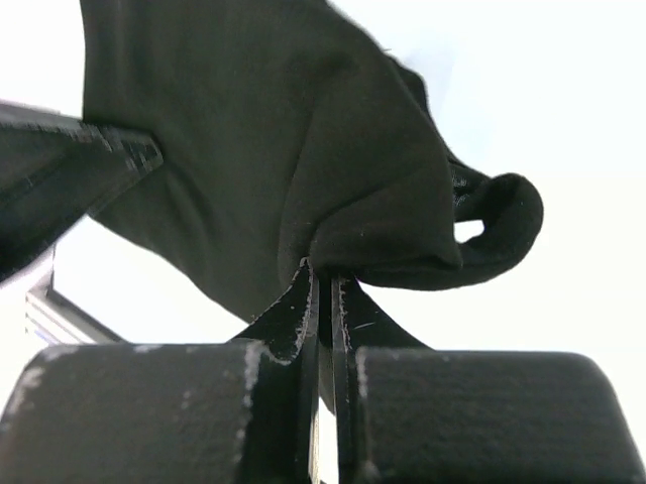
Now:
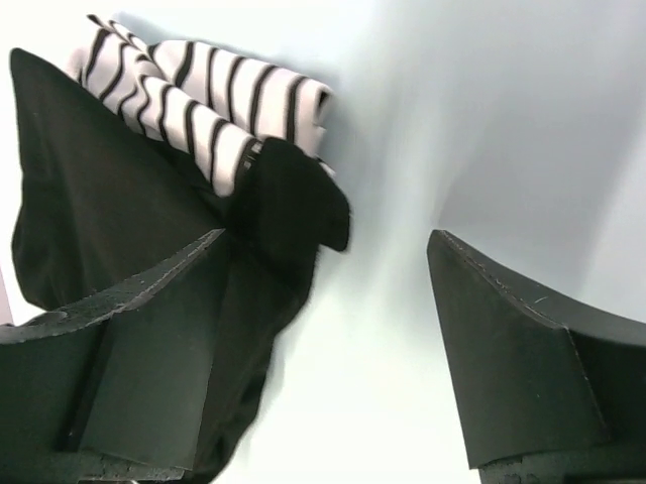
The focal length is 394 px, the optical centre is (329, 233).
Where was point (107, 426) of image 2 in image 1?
on the gripper
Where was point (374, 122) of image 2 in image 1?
[421, 70]
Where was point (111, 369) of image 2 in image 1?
on the gripper
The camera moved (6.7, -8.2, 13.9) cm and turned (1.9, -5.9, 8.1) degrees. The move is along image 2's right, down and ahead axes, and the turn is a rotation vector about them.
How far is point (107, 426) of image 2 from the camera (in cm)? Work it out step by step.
Match in image 1: it moves with the camera, so can't triangulate
Depth ≈ 7.4 cm
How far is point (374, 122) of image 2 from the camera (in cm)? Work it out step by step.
Match in image 1: (421, 70)
Lens distortion: small
Corrected for the turn = (421, 70) rotated by (-1.9, 5.9, -8.1) degrees = (440, 67)
Shift in x = 440 − 374 = 66 px
Pixels from centre = 440 − 329 = 111 px
Depth = (focal length × move right − pixels from centre × move ahead) / shift = (394 × 6.7 − 111 × 13.9) / 66 = (2639.8 − 1542.9) / 66 = 1096.9 / 66 = 16.6 cm
